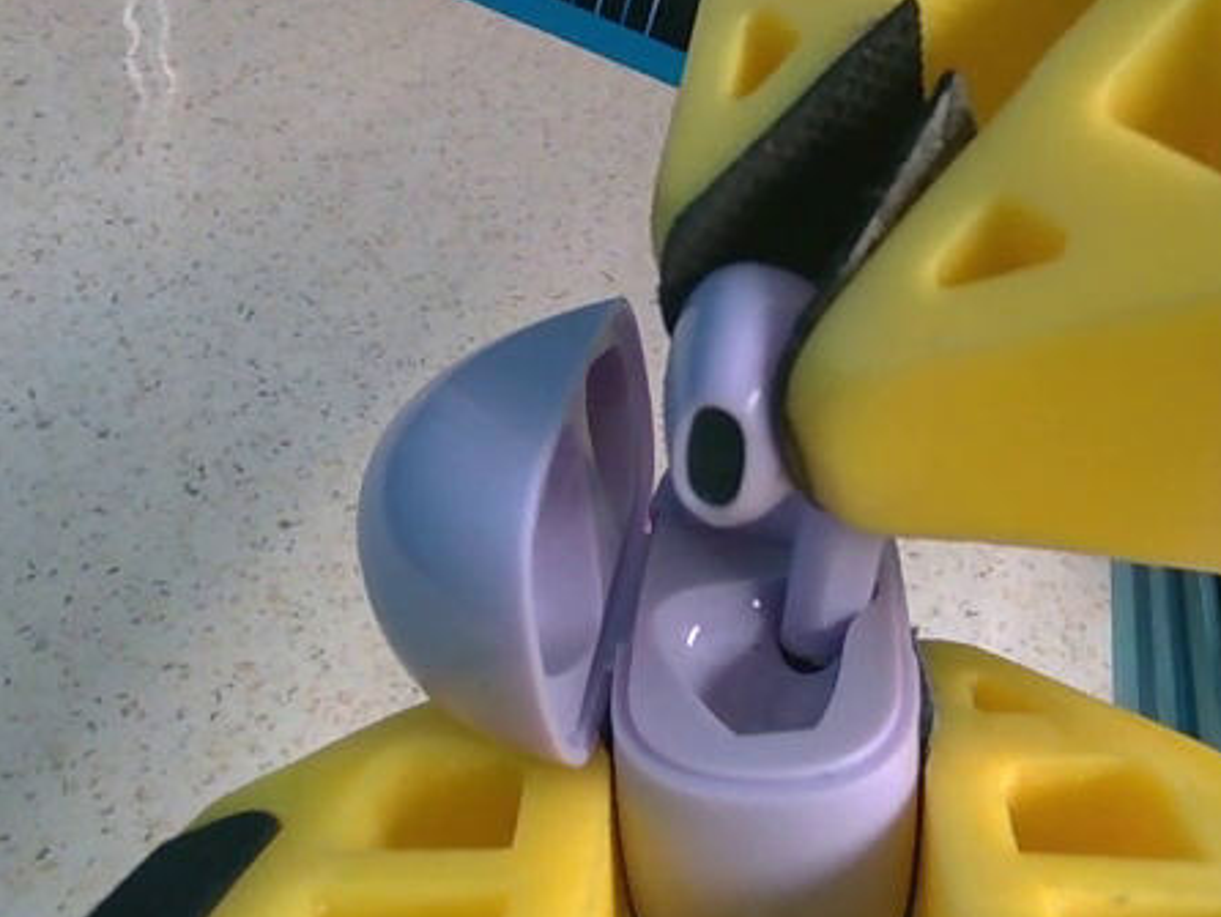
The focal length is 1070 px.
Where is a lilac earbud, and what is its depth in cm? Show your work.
Pixel: (737, 398)
Edges: (723, 527), (745, 263)
Span in the image = √((745 − 723)² + (527 − 263)²) = 265 px
Actual span ≈ 1.5 cm
Depth = focal length × actual span ÷ span in the image = 1070 × 1.5 ÷ 265 = 6.1 cm
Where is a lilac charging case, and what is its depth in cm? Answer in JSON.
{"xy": [759, 754], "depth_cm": 6.2}
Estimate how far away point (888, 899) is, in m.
0.066
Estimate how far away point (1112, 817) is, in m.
0.066
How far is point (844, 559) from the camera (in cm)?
7.1
